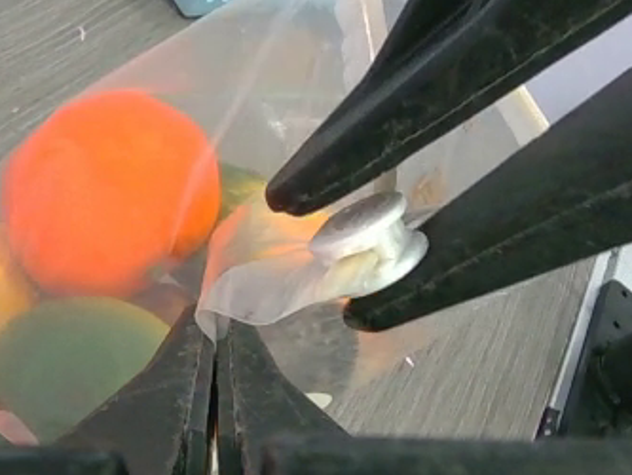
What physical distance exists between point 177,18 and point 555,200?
19.00 inches

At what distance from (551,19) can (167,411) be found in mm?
65

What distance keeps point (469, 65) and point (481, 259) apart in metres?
0.03

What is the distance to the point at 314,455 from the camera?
1.39 inches

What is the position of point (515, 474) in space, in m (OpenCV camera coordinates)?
(0.009, 0.011, 0.036)

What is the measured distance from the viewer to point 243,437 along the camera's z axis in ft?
0.27

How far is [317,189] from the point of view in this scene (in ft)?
0.35

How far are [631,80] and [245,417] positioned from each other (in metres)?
0.07

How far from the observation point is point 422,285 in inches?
4.18

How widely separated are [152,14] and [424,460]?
0.53m

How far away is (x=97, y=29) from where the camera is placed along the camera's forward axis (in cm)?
48.6

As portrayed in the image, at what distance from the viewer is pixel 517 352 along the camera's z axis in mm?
529

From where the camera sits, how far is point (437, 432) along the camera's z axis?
0.45 metres

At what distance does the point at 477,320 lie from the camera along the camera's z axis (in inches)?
20.68

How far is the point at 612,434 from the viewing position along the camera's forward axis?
0.52 m

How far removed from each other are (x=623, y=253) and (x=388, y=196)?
618mm

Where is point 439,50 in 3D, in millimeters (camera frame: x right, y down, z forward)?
(16, -24, 98)

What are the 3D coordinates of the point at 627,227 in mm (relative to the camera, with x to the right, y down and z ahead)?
(38, -1, 97)
